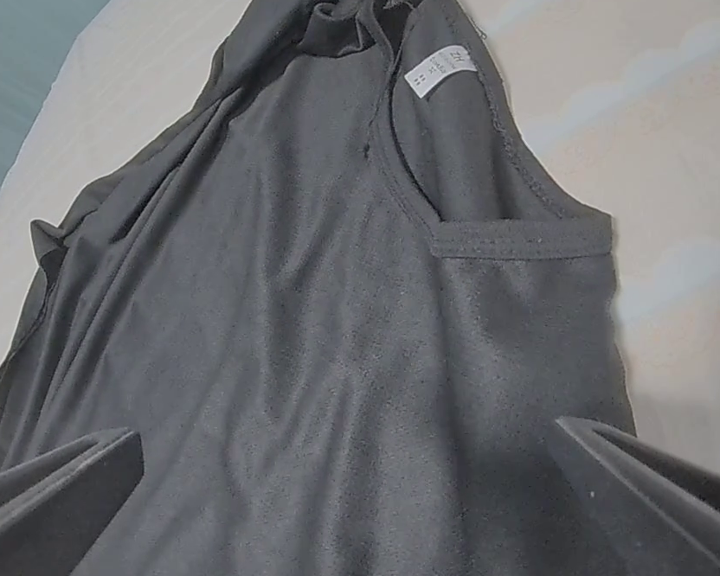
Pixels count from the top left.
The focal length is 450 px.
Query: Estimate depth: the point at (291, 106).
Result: Close to 26.0 cm.
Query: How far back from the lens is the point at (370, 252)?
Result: Roughly 19.6 cm from the viewpoint.
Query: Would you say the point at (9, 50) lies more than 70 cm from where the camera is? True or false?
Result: true
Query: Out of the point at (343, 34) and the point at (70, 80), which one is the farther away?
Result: The point at (70, 80) is more distant.
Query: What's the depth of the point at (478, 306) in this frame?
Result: Depth: 13.7 cm.
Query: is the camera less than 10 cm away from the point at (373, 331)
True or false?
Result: false
